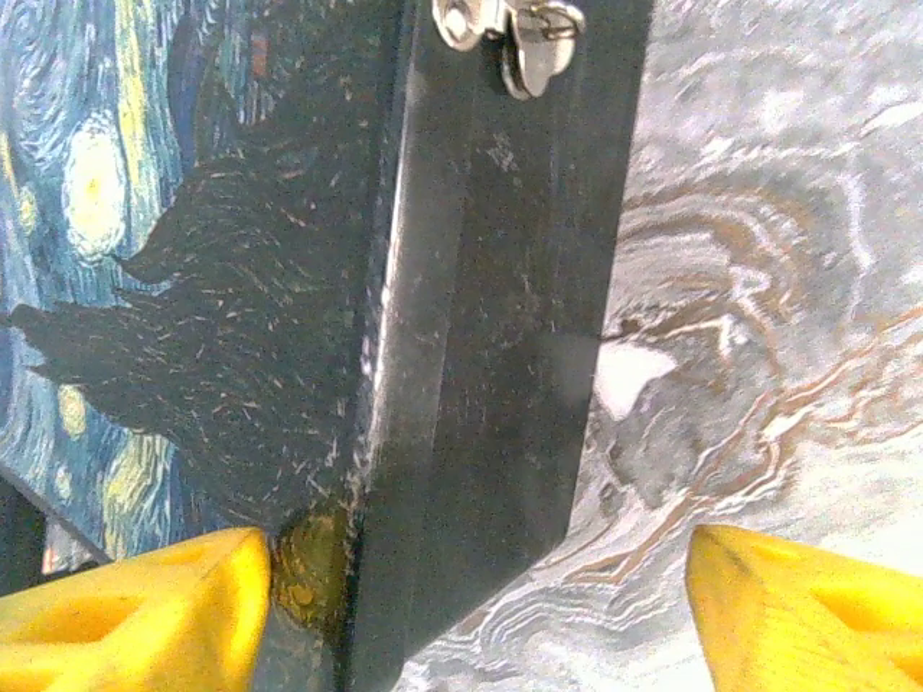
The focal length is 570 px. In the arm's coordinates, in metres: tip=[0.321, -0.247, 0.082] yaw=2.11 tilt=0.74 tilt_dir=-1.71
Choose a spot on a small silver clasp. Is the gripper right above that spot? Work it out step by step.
Small silver clasp: at (512, 35)
Going straight down, the gripper lands at: (476, 559)
Error right in the picture ≈ 0.011 m
Error up in the picture ≈ 0.079 m
Picture right, in the arm's axes = (cos(yaw), sin(yaw)) = (cos(2.11), sin(2.11)) = (-0.513, 0.858)
Picture up, in the arm's axes = (-sin(yaw), cos(yaw)) = (-0.858, -0.513)
Move = error right × picture right + error up × picture up = 0.011 × (-0.513, 0.858) + 0.079 × (-0.858, -0.513) = (-0.073, -0.031) m
New position = tip + move = (0.321, -0.247) + (-0.073, -0.031) = (0.248, -0.278) m
Length of the move = √((-0.073)² + (-0.031)²) = 0.079 m
Lined up (within 0.02 m)? 0.079 ≥ 0.02, so no
